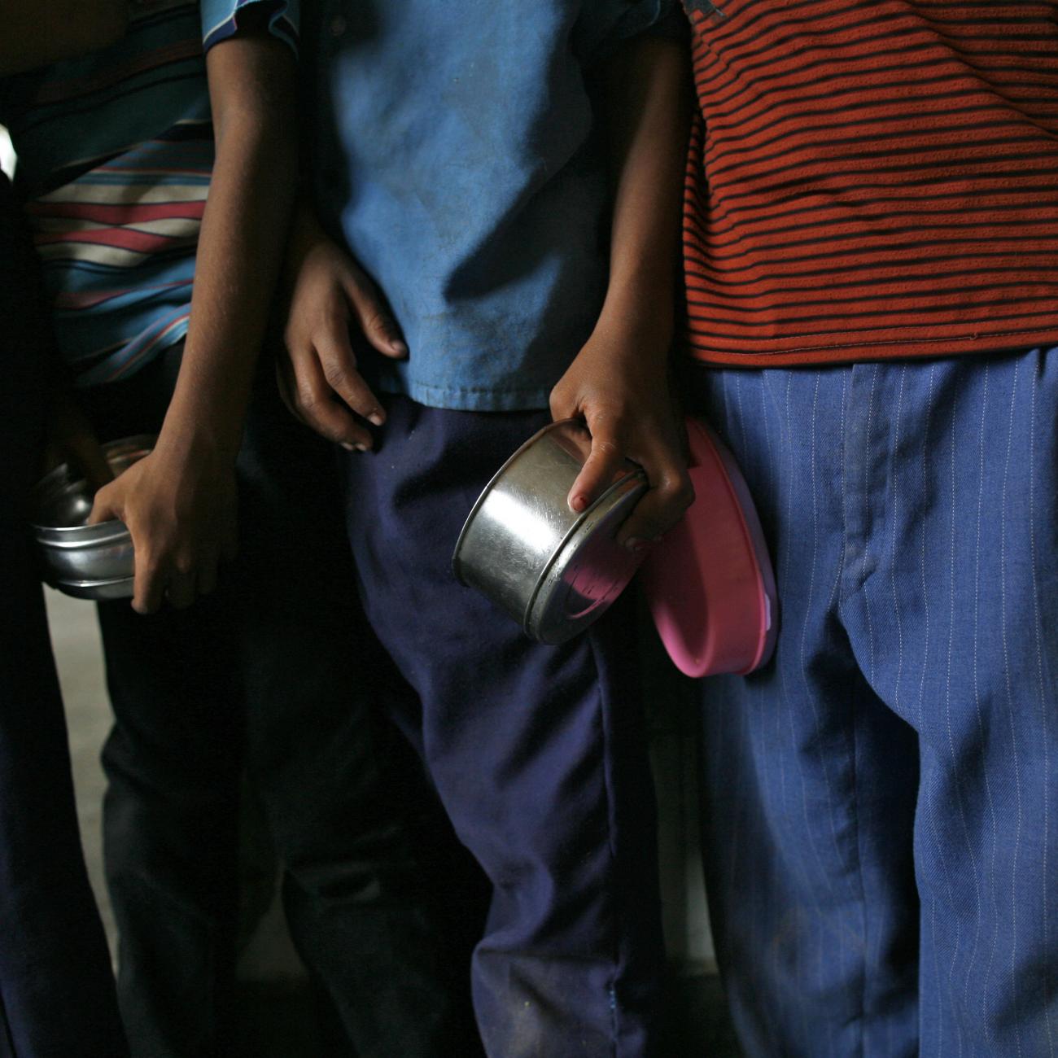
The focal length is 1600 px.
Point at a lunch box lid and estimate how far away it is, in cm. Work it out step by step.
Position in the image: (714, 572)
Endpoints: (701, 422), (716, 672)
Size in pixels = √((716 - 701)² + (672 - 422)²) = 250 px
Real size ≈ 15.9 cm
Distance from the camera = focal length · real size / size in pixels = 1600 · 15.9 / 250 = 101.8 cm
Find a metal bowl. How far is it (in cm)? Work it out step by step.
Position in the image: (549, 538)
Endpoints: (532, 637), (570, 419)
Size in pixels = √((570 - 532)² + (637 - 419)²) = 221 px
Real size ≈ 13.0 cm
Distance from the camera = focal length · real size / size in pixels = 1600 · 13.0 / 221 = 94.1 cm
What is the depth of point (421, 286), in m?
1.004
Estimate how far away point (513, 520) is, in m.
0.939
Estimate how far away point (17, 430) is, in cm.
104.8
